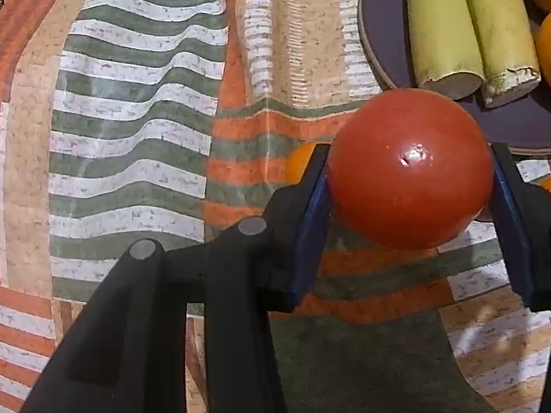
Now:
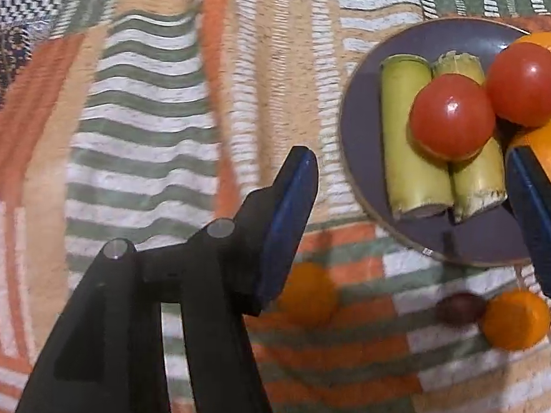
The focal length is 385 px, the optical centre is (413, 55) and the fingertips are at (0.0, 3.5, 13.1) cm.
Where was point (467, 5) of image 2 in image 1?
out of view
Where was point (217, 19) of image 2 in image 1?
out of view
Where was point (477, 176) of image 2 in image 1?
[509, 52]
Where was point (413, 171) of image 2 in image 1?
[443, 40]
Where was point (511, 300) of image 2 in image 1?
[548, 187]
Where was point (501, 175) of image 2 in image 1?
[533, 54]
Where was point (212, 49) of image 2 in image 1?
out of view
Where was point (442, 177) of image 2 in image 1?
[473, 49]
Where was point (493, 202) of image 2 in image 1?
[527, 81]
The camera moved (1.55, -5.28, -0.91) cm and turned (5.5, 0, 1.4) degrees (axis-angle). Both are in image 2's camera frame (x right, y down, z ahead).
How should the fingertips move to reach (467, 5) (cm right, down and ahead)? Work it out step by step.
Same point in image 1: out of view, so can't triangulate
Estimated depth ≈ 36.8 cm
Right of the camera = (x - centre x) * depth / focal length = (467 - 413) * 36.8 / 385 = 5.2 cm
Down from the camera = (y - centre y) * depth / focal length = (5 - 55) * 36.8 / 385 = -4.8 cm
Offset = (right, down, depth) - fingertips = (5.2, -4.8, 36.8) - (0.0, 3.5, 13.1) = (5.2, -8.3, 23.7) cm
Between the fingers? no
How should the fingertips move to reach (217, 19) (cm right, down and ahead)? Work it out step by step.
Same point in image 1: out of view, so can't triangulate
Estimated depth ≈ 25.4 cm
Right of the camera ≈ -14.3 cm
Down from the camera ≈ -2.6 cm
Offset = (right, down, depth) - fingertips = (-14.3, -2.6, 25.4) - (0.0, 3.5, 13.1) = (-14.3, -6.1, 12.3) cm
Between the fingers? no
